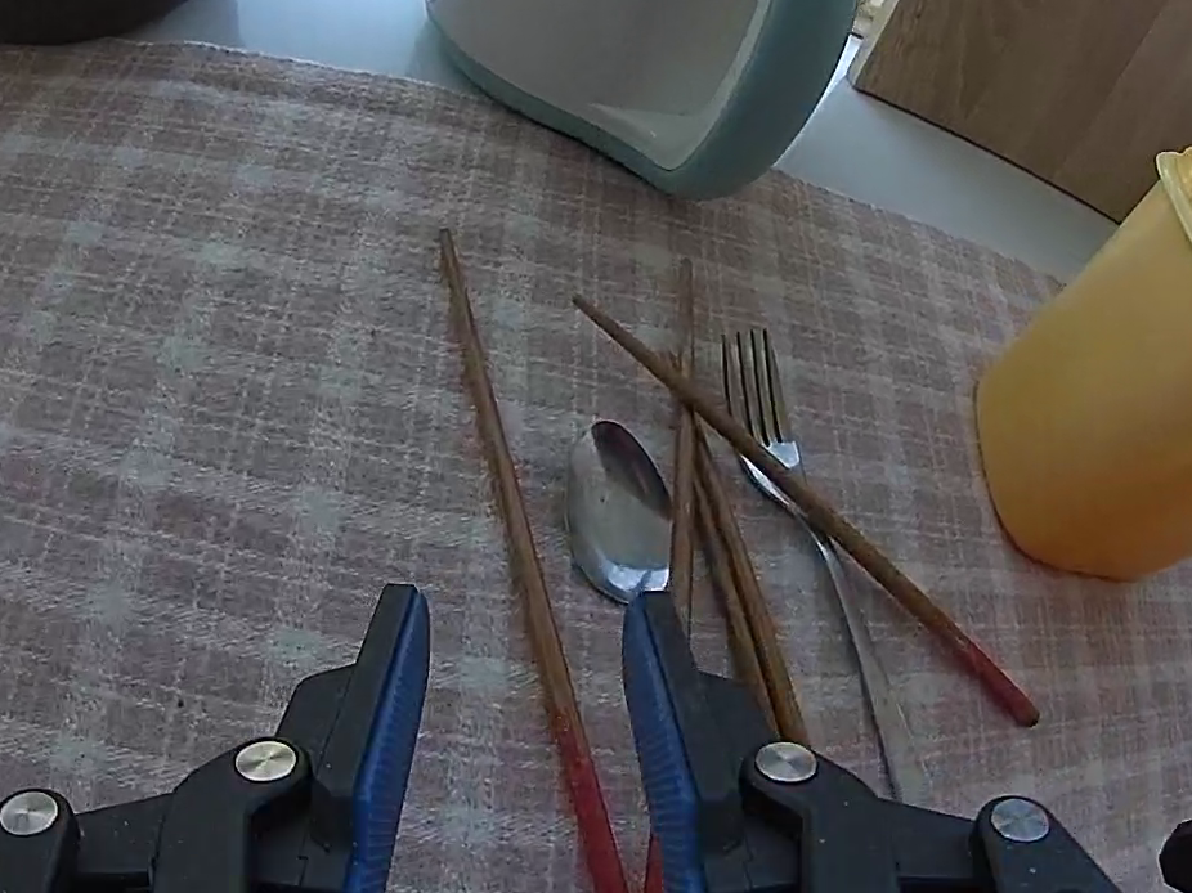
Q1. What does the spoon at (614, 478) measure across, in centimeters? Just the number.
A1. 3.0

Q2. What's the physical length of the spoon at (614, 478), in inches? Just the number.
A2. 2.0

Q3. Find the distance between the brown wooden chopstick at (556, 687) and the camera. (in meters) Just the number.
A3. 0.196

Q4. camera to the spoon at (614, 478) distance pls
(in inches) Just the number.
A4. 8.8

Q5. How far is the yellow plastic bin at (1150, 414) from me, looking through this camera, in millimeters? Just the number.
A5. 197

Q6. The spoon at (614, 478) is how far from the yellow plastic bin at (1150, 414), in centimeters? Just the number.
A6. 17.9

